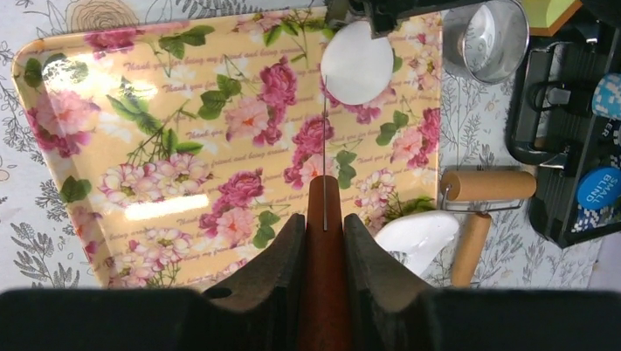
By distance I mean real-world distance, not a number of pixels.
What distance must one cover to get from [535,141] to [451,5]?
0.847 ft

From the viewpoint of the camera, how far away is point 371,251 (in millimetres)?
100

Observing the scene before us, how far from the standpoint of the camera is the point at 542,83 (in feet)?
1.141

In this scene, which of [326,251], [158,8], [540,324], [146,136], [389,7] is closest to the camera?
[540,324]

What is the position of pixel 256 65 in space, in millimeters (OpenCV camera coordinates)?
(-39, -80, 274)

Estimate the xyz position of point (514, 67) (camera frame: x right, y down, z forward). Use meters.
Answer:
(0.180, -0.095, 0.323)

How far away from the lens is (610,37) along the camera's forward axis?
0.320m

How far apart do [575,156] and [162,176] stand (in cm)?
38.6

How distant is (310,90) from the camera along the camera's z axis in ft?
0.964

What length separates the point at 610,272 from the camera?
552 millimetres

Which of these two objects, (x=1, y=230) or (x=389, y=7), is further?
(x=1, y=230)

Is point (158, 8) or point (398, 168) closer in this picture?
point (158, 8)

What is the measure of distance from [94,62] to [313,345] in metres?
0.232

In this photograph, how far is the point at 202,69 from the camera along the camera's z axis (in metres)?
0.263

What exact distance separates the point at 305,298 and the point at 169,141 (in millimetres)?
204

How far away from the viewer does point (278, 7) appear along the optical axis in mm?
268

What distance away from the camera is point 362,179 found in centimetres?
34.1

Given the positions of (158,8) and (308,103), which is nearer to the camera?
(158,8)

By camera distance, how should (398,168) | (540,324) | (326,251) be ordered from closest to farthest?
1. (540,324)
2. (326,251)
3. (398,168)

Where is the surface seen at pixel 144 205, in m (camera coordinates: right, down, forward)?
(-0.123, 0.022, 0.284)

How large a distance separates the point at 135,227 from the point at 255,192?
9.3cm

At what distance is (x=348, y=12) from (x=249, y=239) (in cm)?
19.8

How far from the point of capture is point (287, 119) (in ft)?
0.971
